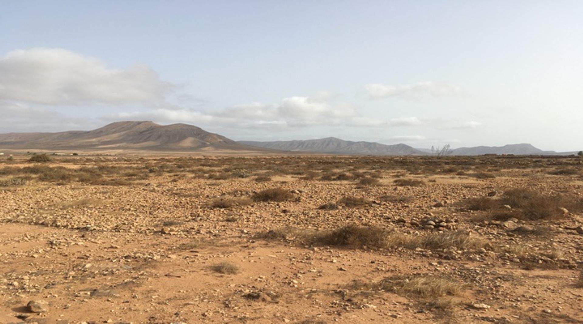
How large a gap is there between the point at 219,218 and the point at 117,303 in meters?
5.91

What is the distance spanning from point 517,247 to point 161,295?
22.3 feet

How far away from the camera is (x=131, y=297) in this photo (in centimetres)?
504

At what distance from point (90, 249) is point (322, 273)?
4.95m

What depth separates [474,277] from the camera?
5.84 metres

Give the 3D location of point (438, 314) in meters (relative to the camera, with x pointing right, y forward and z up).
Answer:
(1.94, 4.66, -2.01)

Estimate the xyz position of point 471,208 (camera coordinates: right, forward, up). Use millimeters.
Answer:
(6069, 11891, -1575)

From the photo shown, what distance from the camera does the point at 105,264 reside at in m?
6.43

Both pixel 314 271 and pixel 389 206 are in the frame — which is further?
pixel 389 206

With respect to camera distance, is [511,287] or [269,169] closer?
[511,287]

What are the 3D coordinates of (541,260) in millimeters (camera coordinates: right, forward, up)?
(4714, 6648, -1847)

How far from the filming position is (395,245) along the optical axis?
766 centimetres

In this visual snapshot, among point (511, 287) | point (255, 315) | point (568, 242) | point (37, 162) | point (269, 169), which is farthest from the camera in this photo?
point (37, 162)

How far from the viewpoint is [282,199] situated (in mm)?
13961

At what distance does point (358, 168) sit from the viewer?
36125 mm

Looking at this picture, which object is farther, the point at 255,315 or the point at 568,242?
the point at 568,242

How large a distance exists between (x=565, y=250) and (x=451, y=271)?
2.98m

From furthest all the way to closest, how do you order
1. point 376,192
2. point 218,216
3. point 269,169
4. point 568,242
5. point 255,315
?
point 269,169 > point 376,192 > point 218,216 > point 568,242 > point 255,315

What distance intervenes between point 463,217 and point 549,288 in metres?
5.38

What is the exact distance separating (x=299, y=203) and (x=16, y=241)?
8537mm

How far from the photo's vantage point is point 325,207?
12.3m

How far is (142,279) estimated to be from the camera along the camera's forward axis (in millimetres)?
5734

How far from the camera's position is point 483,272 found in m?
6.07
